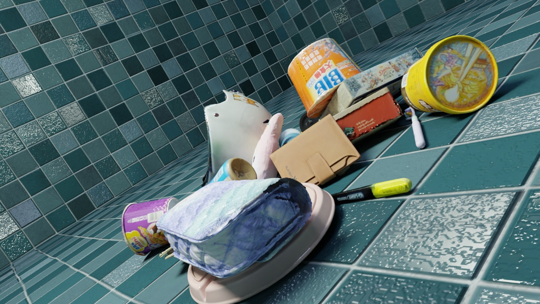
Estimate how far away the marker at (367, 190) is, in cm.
50.0
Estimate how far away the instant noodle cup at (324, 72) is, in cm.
81.9
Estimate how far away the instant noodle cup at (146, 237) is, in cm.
79.8
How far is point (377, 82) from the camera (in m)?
0.79
